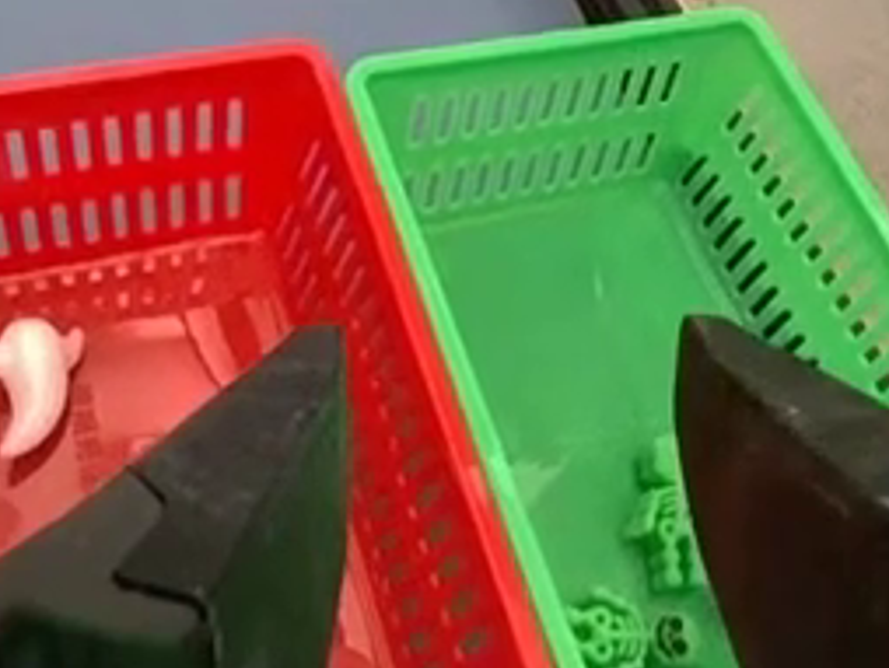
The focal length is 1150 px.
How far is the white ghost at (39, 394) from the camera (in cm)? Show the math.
Actual size ≈ 2.7 cm
Opposite edges: (19, 319), (51, 437)
Size in pixels = √((51 - 19)² + (437 - 319)²) = 122 px
Depth = focal length × actual size / size in pixels = 1150 × 2.7 / 122 = 25.5 cm
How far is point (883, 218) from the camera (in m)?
0.260
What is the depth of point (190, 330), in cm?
27.6
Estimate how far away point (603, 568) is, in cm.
25.8
